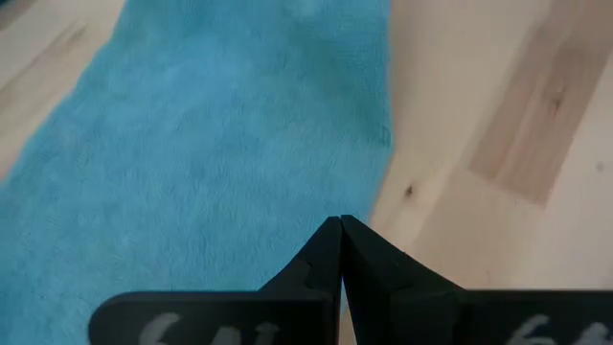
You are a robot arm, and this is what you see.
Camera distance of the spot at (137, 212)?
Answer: ~15.8 centimeters
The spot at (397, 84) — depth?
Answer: ~17.5 centimeters
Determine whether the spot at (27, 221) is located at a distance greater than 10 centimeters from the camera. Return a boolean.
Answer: true
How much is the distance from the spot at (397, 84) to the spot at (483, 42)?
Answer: ~5.9 centimeters
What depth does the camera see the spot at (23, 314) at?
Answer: ~14.5 centimeters
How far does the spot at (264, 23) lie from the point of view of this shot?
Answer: ~18.9 centimeters
